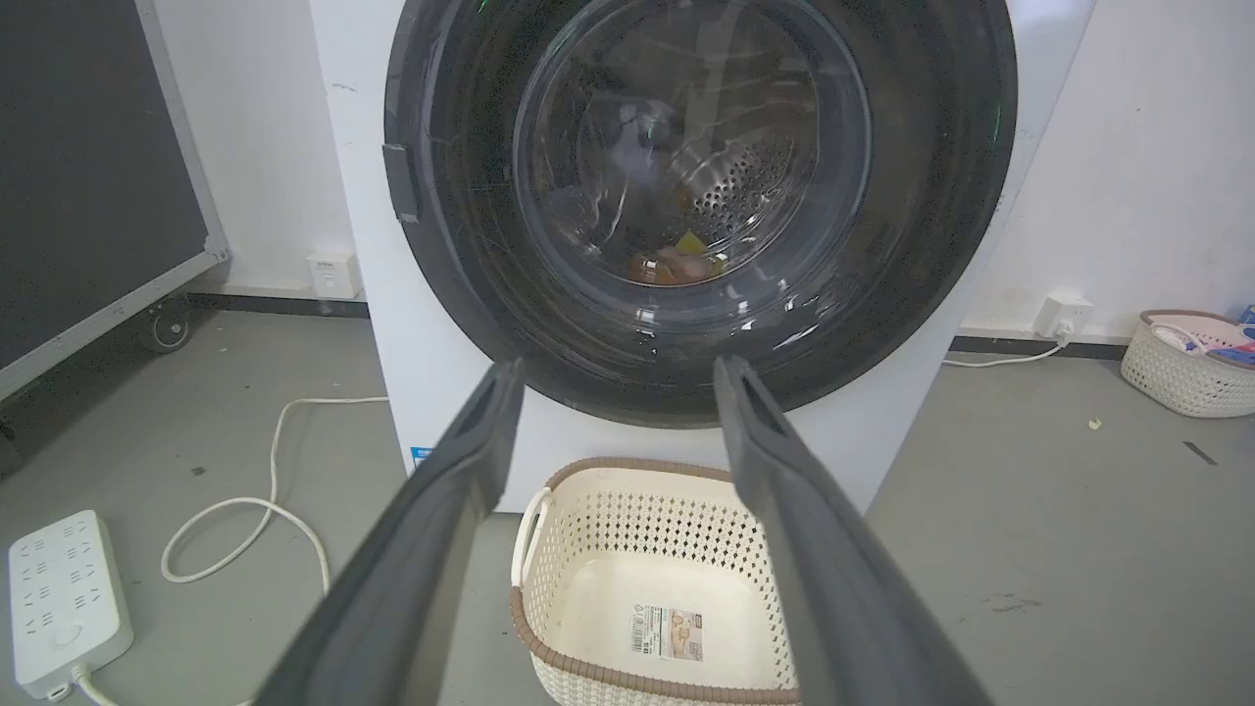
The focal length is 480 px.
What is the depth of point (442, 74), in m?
0.36
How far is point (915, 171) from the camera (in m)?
0.39
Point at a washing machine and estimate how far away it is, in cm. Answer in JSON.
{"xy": [669, 182], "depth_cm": 46.4}
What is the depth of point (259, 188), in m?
0.98
